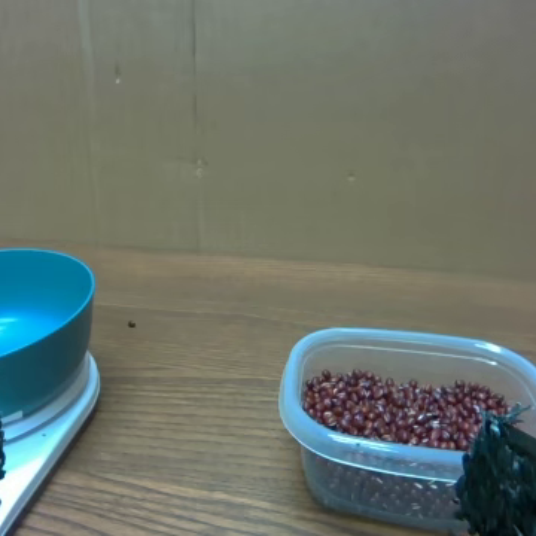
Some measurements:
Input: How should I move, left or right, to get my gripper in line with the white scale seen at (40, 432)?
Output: left
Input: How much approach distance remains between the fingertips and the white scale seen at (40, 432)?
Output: 0.172 m
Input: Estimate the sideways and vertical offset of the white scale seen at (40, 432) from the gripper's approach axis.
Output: left by 0.134 m, down by 0.163 m
